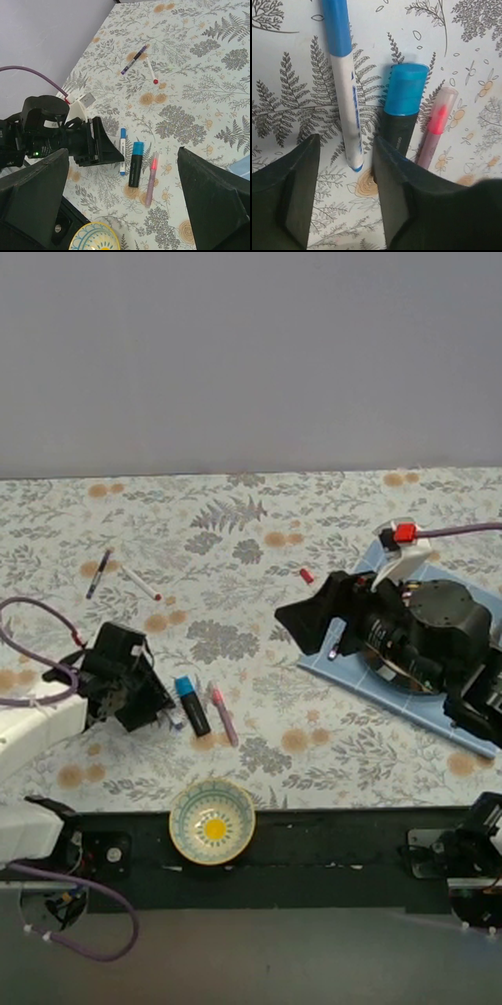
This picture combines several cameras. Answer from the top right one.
teleop check: sideways distance from claw to the pink pen @ [436, 126]?
1. 7.5 centimeters to the right
2. 7.5 centimeters to the left
1

Find: distance between gripper tips and the blue cap @ [337, 26].
1. 11.9 centimeters
2. 19.7 centimeters
3. 7.1 centimeters
3

Ignoring left-right and up-down, how far ahead of the fingers along the gripper's pointing direction is the pink pen @ [436, 126]?
1. 3.2 centimeters
2. 31.9 centimeters
3. 14.8 centimeters
4. 6.8 centimeters
1

